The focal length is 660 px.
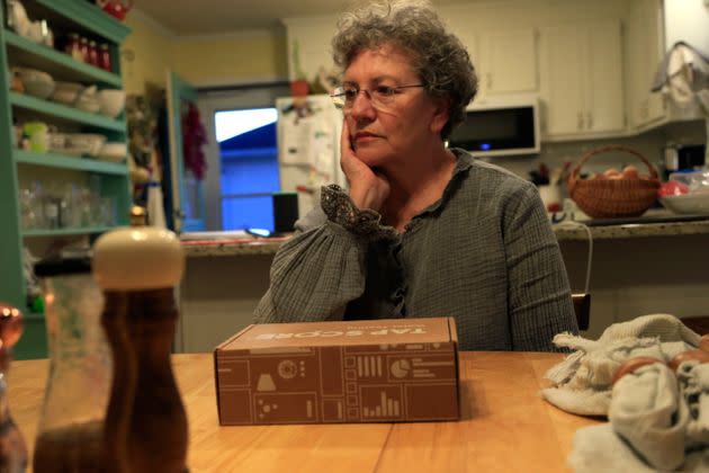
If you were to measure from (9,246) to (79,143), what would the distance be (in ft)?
2.37

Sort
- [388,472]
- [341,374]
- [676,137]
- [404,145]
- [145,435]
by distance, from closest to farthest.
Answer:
[145,435] → [388,472] → [341,374] → [404,145] → [676,137]

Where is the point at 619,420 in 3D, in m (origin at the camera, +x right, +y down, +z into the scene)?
(0.20, 0.14, 0.49)

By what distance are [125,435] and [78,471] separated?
0.27ft

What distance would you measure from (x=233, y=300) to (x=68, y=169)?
179 centimetres

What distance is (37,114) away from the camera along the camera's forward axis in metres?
3.14

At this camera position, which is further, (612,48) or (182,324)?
(612,48)

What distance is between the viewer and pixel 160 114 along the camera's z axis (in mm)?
5055

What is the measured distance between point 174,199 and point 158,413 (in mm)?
4756

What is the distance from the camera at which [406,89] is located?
4.58ft

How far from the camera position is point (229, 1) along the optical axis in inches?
181

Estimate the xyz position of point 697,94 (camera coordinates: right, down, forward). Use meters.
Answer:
(1.97, -0.82, 3.80)

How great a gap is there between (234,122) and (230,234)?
10.4ft

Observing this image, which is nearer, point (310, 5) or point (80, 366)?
point (80, 366)

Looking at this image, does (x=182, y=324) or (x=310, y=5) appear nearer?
(x=182, y=324)

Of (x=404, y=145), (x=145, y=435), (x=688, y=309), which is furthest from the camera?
(x=688, y=309)

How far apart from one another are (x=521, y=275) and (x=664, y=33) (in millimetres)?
3386

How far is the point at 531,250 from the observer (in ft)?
4.22

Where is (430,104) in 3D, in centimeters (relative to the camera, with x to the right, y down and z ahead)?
(17, -29, 144)

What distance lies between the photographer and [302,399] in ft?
2.23

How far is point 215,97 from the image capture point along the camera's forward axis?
561 cm

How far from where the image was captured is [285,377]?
680 millimetres

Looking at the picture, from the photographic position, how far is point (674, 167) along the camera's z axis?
4277 mm
